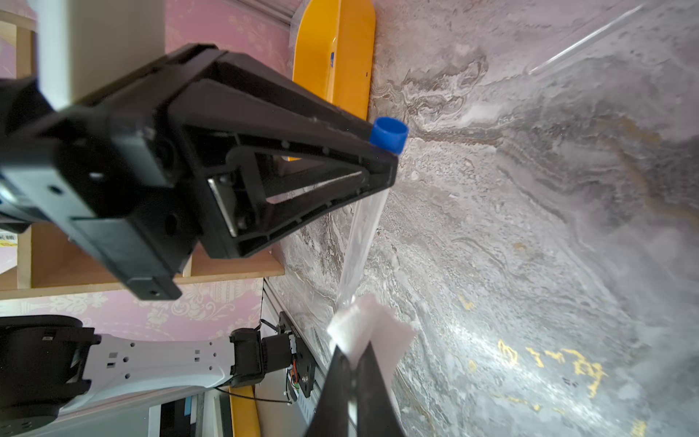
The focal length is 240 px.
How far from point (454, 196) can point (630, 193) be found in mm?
108

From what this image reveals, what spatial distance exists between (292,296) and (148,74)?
1.762 ft

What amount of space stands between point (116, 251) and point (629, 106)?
0.803 ft

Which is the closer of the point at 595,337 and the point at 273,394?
the point at 595,337

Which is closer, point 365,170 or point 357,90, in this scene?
point 365,170

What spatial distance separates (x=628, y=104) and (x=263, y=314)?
0.858 meters

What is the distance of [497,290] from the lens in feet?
0.624

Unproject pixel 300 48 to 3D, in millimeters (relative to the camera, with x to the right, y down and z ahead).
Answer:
(-85, -266, 422)

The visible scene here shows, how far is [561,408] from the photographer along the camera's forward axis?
155 millimetres

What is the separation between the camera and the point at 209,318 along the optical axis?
732 mm

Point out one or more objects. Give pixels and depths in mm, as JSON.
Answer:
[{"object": "folded white wipe", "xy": [372, 329], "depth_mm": 87}]

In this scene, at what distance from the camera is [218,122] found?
74 mm

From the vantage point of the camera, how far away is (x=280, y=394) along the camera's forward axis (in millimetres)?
595

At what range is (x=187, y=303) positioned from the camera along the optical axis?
69.6 cm

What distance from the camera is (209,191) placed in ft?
0.280

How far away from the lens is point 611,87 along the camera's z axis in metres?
0.143

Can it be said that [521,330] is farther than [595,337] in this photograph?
Yes

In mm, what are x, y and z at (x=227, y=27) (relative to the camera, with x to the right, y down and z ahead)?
(-325, -464, 653)
